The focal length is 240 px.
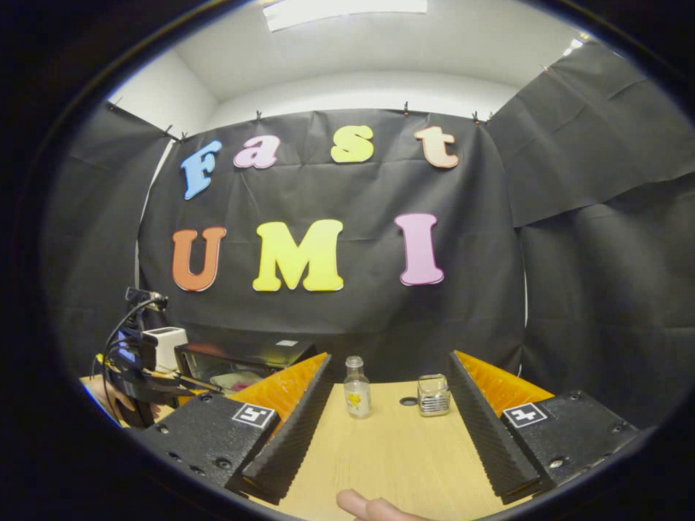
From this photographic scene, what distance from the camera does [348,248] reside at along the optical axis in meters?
0.96

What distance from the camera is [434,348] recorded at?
86.0cm

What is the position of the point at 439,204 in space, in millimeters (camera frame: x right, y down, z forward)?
(411, -292, 971)

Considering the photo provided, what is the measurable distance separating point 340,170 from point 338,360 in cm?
95.6

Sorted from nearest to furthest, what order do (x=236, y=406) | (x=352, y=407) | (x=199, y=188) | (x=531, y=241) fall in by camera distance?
(x=236, y=406), (x=352, y=407), (x=531, y=241), (x=199, y=188)

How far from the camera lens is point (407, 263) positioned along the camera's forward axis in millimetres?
928

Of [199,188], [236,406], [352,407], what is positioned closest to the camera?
[236,406]

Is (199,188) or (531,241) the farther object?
(199,188)

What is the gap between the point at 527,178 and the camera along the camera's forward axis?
2.593ft

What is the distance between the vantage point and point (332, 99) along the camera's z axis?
4.044ft

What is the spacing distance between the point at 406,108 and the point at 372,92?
1.117 feet

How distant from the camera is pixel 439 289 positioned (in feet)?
2.97

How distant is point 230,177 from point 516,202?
4.789ft

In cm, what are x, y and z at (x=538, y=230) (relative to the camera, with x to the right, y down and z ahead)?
(81.7, -16.0, 75.8)

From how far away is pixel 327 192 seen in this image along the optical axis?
1.02m

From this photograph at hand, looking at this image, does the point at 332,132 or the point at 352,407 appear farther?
the point at 332,132

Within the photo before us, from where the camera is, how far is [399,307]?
901mm

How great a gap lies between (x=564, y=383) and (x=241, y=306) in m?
1.37

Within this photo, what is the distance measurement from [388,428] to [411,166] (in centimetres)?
119.5

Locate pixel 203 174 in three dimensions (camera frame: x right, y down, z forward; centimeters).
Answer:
(-83.9, -54.3, 105.4)

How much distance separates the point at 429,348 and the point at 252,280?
31.61 inches

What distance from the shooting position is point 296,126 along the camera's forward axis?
3.734 feet

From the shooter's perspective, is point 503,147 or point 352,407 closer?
point 352,407
